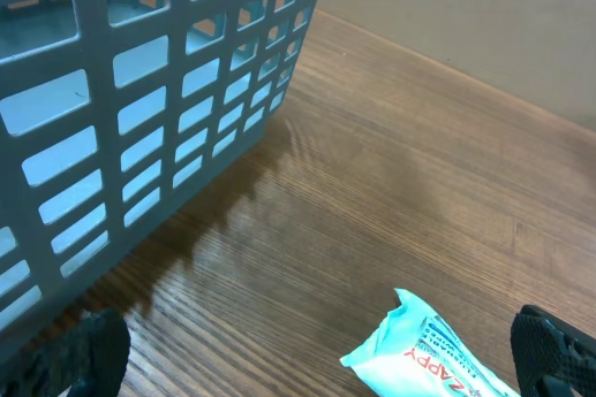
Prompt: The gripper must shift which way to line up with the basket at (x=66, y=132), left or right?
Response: left

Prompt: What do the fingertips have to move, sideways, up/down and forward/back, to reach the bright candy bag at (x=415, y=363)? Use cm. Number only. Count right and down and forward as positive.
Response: (+4.7, +8.6, +6.1)

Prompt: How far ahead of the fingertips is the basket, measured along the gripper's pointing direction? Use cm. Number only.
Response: 4.8

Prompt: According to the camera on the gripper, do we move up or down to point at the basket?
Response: up

